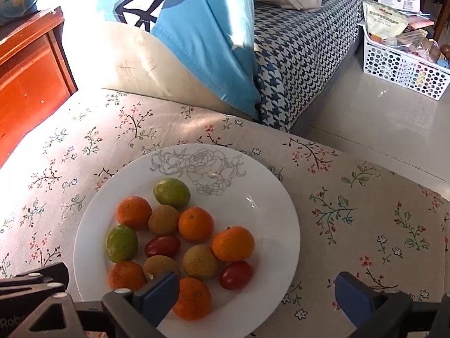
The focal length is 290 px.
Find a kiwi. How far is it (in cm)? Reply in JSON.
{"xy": [199, 262], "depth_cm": 20.9}
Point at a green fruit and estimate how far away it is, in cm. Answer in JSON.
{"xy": [121, 241], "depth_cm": 21.4}
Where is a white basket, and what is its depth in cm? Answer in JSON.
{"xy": [400, 67], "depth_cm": 90.6}
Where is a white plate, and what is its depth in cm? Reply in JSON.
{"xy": [227, 182], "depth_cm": 27.3}
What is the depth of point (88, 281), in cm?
21.2
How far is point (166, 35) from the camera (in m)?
0.264
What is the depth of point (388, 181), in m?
0.278
